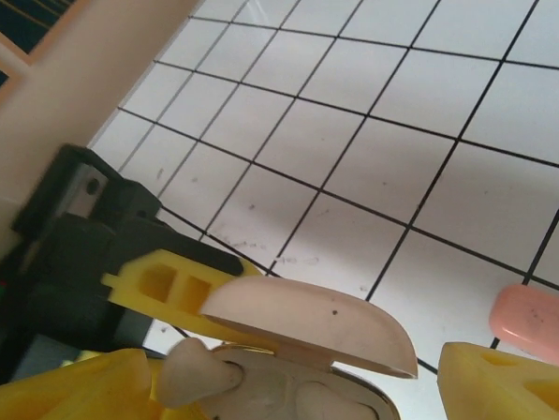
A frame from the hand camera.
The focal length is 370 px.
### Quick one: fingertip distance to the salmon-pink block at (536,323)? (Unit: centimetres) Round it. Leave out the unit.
24

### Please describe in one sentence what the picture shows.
An open earbud case with a pale earbud is seen close up among yellow gripper parts, above a white surface marked with a grid, with a pink object at the right and dark mechanical parts at the left.

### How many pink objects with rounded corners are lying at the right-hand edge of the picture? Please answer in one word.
One

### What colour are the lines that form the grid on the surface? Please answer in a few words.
Black

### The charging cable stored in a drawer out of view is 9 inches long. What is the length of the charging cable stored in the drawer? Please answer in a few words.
9 inches

